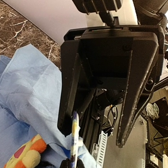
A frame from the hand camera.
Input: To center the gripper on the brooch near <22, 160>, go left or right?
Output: Left
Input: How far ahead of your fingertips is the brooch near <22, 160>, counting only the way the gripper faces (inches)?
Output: About 0.4 inches
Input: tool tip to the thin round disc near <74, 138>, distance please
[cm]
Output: About 2.4 centimeters
